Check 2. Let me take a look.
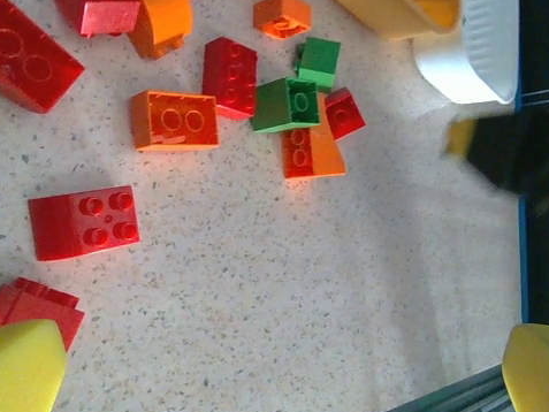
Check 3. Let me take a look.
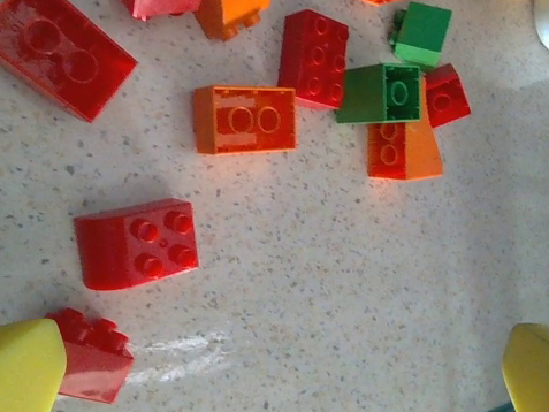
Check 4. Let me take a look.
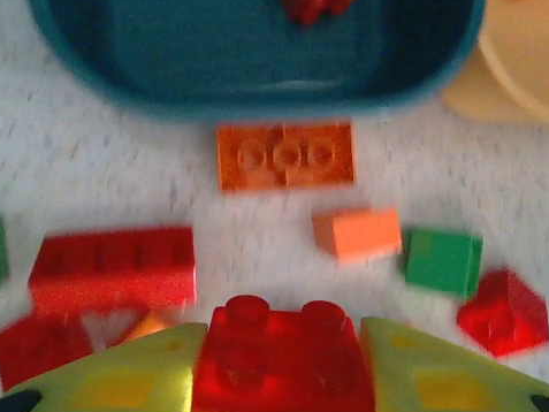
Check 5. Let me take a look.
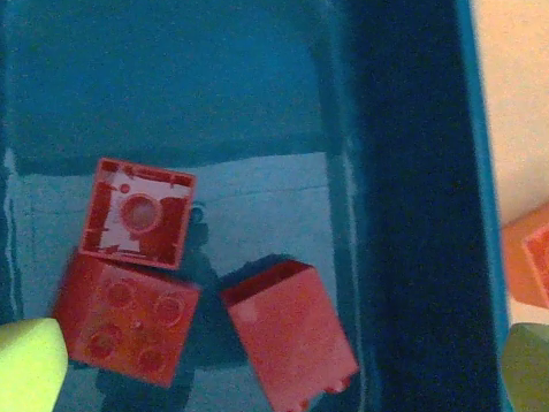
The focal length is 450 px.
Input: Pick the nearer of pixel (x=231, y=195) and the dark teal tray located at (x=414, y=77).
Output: the dark teal tray located at (x=414, y=77)
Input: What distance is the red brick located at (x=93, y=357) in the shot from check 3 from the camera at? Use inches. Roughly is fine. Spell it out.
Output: seven inches
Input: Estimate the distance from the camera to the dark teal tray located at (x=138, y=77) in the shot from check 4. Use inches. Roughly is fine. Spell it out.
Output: eight inches
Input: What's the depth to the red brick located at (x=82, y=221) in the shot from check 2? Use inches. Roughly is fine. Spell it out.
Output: nine inches
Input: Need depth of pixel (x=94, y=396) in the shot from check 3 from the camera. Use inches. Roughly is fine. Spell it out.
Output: seven inches
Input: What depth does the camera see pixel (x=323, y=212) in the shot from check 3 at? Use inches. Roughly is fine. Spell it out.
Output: eleven inches
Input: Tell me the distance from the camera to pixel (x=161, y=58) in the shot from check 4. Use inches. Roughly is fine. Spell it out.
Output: eight inches
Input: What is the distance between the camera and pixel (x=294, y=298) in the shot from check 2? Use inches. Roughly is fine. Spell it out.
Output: fourteen inches
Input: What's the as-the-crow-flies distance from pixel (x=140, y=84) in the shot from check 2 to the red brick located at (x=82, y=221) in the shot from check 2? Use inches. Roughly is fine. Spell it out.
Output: four inches
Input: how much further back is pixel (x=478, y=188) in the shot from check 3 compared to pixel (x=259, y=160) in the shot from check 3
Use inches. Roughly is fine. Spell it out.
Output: five inches
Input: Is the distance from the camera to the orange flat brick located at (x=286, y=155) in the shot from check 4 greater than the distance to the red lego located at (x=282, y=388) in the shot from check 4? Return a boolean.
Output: true
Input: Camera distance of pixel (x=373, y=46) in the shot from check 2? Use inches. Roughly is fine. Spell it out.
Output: eighteen inches
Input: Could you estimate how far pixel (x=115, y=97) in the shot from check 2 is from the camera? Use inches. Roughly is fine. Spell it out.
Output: ten inches
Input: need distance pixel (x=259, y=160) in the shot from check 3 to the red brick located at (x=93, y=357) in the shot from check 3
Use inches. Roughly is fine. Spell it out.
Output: five inches
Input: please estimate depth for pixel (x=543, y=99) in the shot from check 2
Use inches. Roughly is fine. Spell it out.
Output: thirty inches
